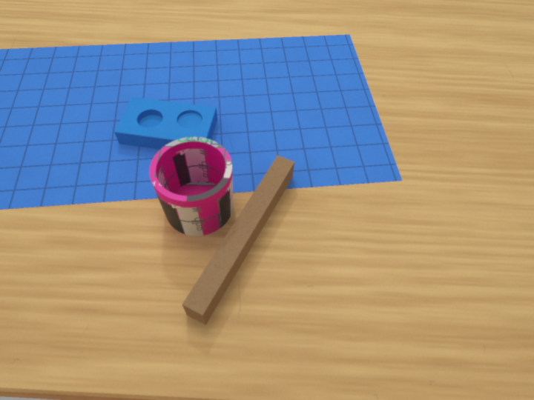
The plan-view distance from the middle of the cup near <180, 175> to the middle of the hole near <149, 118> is 10 cm.
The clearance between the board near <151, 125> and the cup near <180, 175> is 3 cm.
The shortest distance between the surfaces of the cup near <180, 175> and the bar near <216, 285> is 1 cm.
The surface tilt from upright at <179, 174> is 2°.
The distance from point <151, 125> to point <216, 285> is 18 cm.
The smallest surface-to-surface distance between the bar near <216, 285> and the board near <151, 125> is 6 cm.
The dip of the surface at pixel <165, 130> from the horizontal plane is 0°.
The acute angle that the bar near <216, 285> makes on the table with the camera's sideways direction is 63°.
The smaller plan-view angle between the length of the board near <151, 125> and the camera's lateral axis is 9°.
